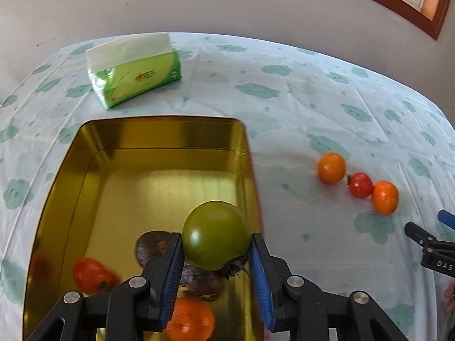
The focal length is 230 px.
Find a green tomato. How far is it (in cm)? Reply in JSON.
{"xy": [217, 230], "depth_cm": 10.4}
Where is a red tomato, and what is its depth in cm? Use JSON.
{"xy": [359, 183], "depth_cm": 21.7}
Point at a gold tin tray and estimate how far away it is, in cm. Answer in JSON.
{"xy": [130, 178], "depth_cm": 22.8}
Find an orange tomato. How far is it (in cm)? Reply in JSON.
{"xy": [192, 323], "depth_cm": 13.0}
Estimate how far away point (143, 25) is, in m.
0.645
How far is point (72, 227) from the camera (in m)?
0.190
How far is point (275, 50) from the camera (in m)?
0.451
